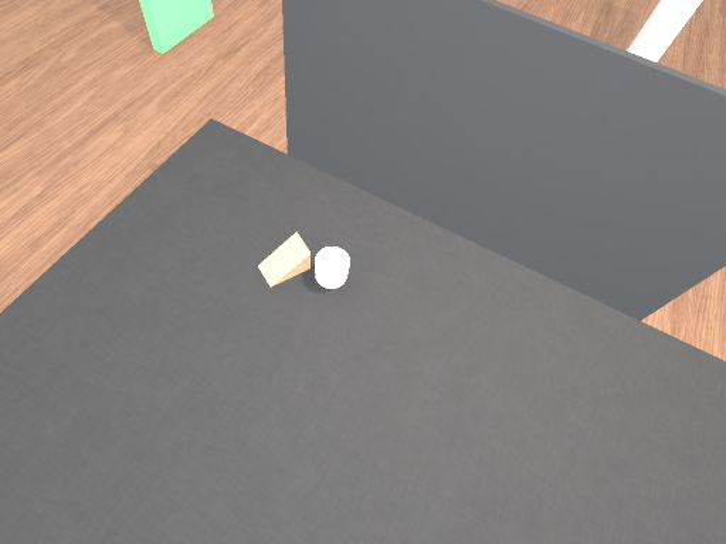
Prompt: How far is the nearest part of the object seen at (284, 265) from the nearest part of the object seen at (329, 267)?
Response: About 1.0 cm

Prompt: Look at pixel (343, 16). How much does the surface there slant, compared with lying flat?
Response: About 90 degrees

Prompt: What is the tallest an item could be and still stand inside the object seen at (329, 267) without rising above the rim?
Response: About 4.6 cm

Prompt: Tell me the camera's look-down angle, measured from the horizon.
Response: About 59 degrees

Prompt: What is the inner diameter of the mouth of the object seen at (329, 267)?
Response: About 5.2 cm

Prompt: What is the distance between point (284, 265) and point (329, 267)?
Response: About 8.2 cm

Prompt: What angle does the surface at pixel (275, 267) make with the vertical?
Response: About 57 degrees

